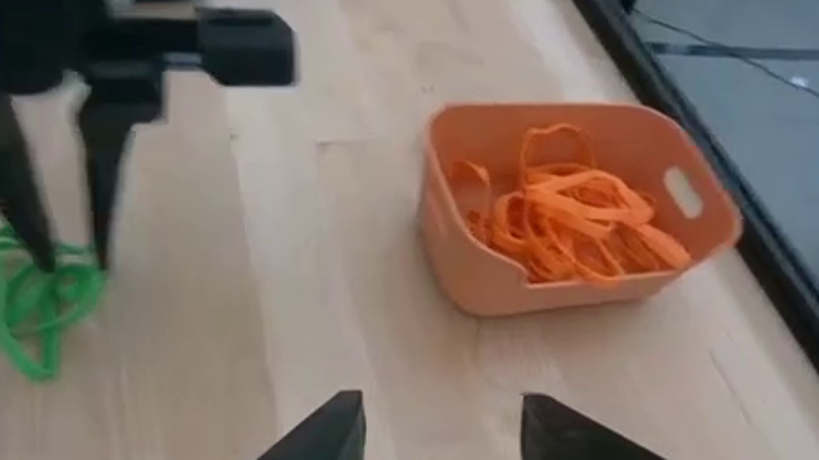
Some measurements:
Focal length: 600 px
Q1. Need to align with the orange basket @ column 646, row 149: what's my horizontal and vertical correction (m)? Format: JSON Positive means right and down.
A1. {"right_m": 0.138, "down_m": -0.024}

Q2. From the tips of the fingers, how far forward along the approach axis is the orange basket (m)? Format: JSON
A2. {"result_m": 0.261}

